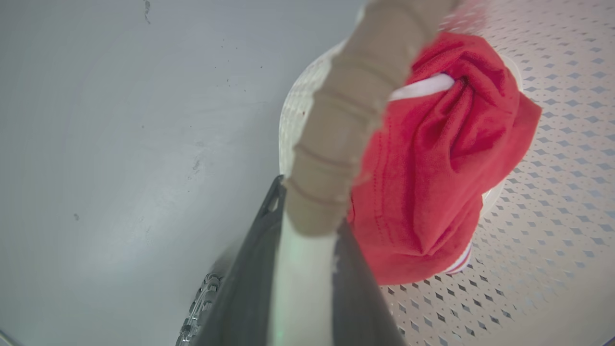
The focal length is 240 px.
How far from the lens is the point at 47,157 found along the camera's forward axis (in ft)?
1.31

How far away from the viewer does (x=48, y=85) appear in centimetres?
37.8
